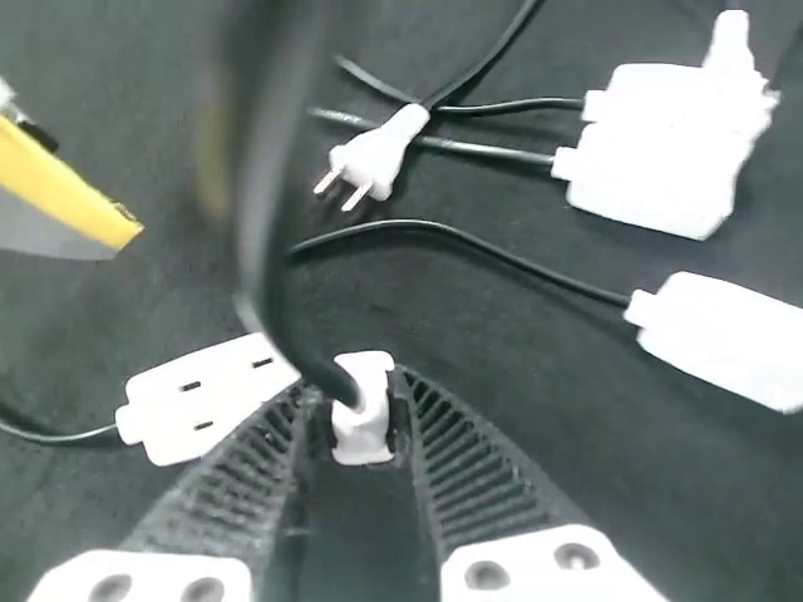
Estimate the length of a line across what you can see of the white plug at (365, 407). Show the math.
Real size ≈ 1.2 cm
Edges: (331, 407), (389, 408)
Apparent size = √((389 − 331)² + (408 − 407)²) = 58 px
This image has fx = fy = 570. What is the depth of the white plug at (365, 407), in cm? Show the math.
Depth = focal length × real size / apparent size = 570 × 1.2 / 58 = 11.8 cm
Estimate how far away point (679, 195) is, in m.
0.19
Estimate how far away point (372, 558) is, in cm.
17.0
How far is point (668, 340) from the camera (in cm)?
17.6
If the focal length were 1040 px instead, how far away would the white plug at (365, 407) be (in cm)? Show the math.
Depth = focal length × real size / apparent size = 1040 × 1.2 / 58 = 21.5 cm
